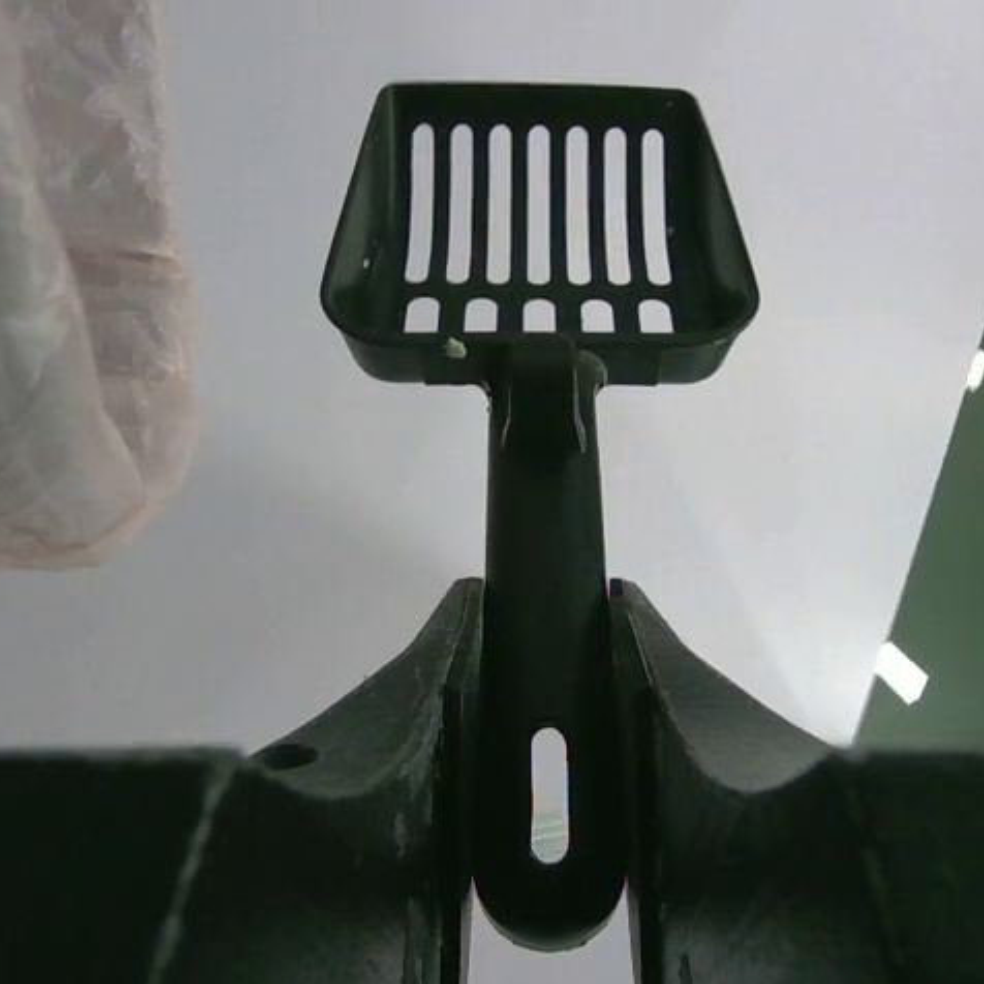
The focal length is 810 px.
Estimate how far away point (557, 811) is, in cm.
12.2
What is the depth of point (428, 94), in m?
0.23
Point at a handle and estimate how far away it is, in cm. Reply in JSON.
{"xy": [546, 662], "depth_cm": 12.9}
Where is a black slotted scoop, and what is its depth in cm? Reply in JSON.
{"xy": [577, 294], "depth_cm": 21.4}
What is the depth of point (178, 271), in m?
0.31
